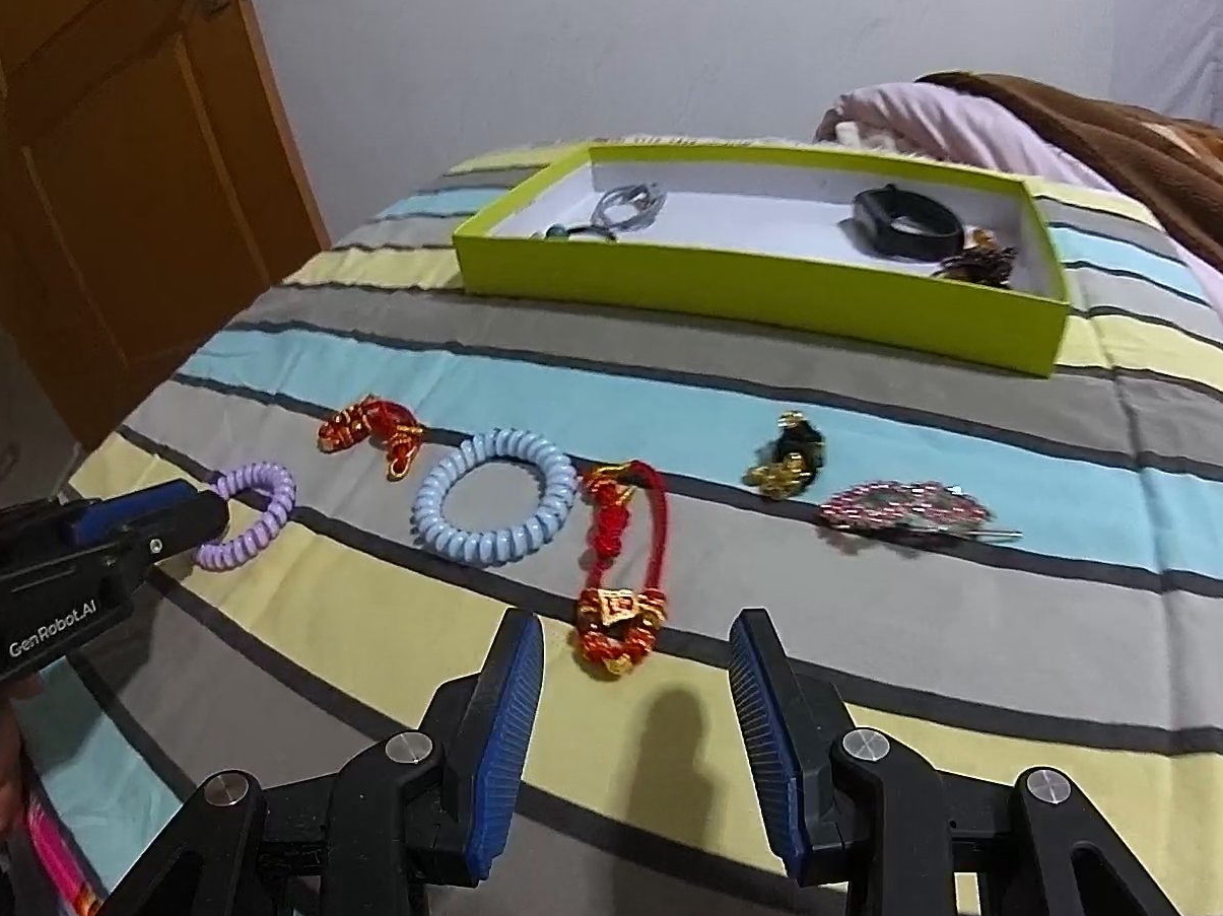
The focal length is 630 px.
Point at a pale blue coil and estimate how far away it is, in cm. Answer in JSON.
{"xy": [491, 548], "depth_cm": 18.0}
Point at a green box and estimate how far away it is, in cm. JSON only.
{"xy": [728, 268], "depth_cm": 23.6}
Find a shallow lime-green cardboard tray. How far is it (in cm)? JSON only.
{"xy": [999, 328], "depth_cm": 20.2}
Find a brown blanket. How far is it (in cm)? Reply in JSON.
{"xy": [1089, 140], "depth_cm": 44.7}
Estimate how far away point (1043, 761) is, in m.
0.11
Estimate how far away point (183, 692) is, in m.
0.16
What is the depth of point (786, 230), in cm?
31.1
